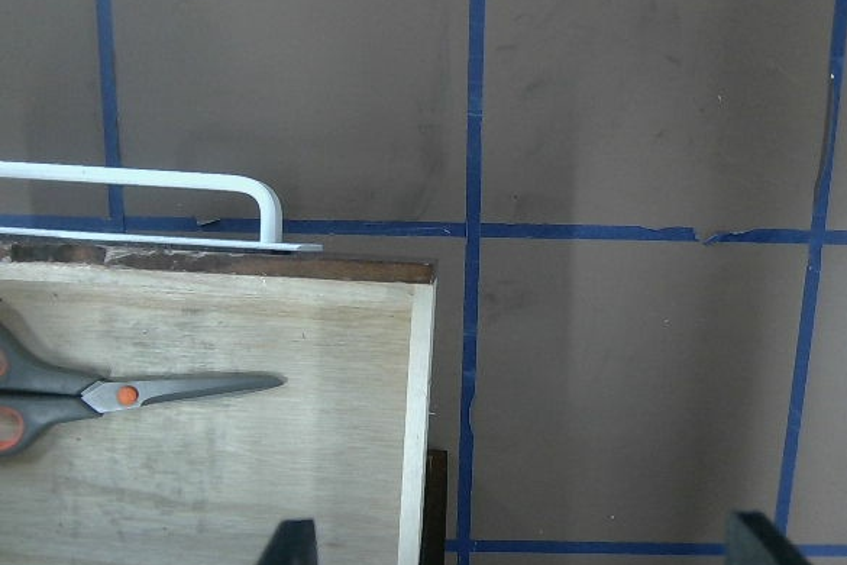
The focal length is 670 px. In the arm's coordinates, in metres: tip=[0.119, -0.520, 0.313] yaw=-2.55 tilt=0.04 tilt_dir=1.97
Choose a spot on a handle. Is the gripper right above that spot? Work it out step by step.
Handle: at (26, 416)
Where the gripper would land: (487, 305)
Error right in the image ≈ -0.240 m
Error up in the image ≈ -0.030 m
Image right, in the arm's axes = (cos(yaw), sin(yaw)) = (cos(-2.55), sin(-2.55)) = (-0.830, -0.558)
Image up, in the arm's axes = (-sin(yaw), cos(yaw)) = (0.558, -0.830)
Move = error right · image right + error up · image up = -0.240 · (-0.830, -0.558) + (-0.030) · (0.558, -0.830) = (0.182, 0.159) m
New position = tip + move = (0.119, -0.520) + (0.182, 0.159) = (0.301, -0.361) m
Distance to move = √(0.182² + 0.159²) = 0.242 m
Lined up (within 0.02 m)? 0.242 ≥ 0.02, so no
